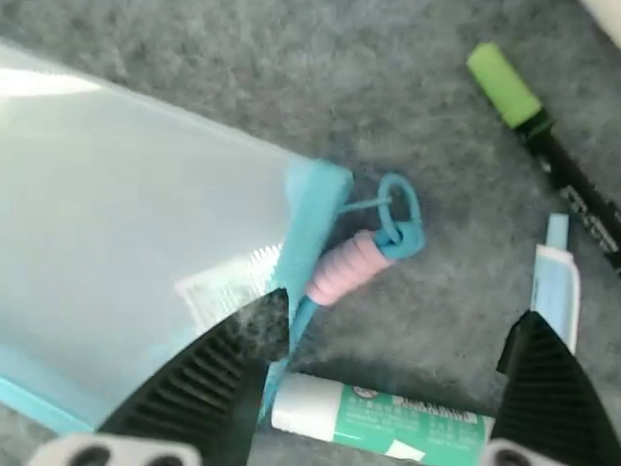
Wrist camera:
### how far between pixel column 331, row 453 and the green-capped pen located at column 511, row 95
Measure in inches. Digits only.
5.6

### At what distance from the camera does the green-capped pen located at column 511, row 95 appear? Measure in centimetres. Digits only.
13.4

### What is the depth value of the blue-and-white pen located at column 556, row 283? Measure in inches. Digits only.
5.5

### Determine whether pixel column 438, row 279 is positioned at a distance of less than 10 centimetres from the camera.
No.

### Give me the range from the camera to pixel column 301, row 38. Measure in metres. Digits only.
0.153

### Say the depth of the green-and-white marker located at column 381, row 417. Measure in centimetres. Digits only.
15.1

